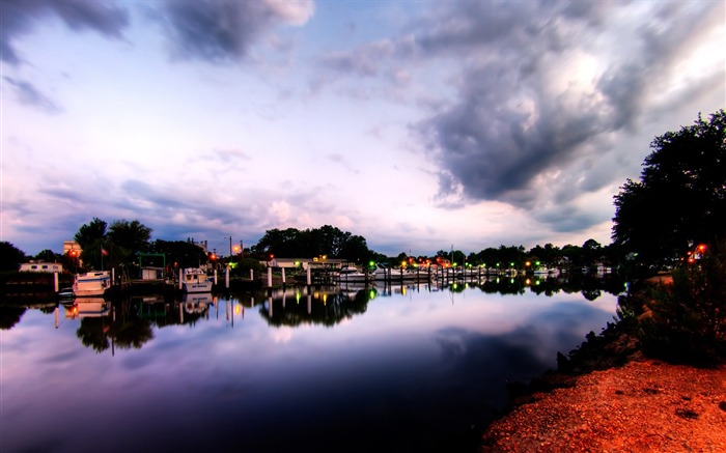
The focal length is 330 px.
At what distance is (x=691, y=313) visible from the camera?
1101cm

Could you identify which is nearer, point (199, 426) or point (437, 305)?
point (199, 426)

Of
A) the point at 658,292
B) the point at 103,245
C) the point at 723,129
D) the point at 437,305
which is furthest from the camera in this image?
the point at 103,245

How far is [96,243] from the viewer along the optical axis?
66.4m

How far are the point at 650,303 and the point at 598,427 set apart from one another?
25.1 ft

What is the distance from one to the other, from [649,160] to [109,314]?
5810 cm

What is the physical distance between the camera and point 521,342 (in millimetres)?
22844

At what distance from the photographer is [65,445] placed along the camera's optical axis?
10.1 m

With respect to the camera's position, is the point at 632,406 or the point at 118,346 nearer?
the point at 632,406

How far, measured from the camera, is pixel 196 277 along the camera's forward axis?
177 feet

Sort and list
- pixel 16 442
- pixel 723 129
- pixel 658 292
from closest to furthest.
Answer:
pixel 16 442 → pixel 658 292 → pixel 723 129

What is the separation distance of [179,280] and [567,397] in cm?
5557

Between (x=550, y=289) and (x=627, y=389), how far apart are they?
2494 inches

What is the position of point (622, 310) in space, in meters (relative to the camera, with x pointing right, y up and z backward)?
(21.80, -7.05, -27.64)

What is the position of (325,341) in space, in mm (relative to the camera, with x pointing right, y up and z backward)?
(-2692, -8186, -23422)

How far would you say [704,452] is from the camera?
6.09m

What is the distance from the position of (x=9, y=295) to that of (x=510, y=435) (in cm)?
7359

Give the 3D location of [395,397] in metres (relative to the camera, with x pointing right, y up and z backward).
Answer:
(1.30, -6.81, -13.10)

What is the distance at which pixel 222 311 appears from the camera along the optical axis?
125 ft

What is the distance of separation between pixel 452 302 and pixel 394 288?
2281cm

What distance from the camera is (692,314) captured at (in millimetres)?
10969

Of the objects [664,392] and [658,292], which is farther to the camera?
[658,292]

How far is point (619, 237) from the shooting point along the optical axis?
1521 inches
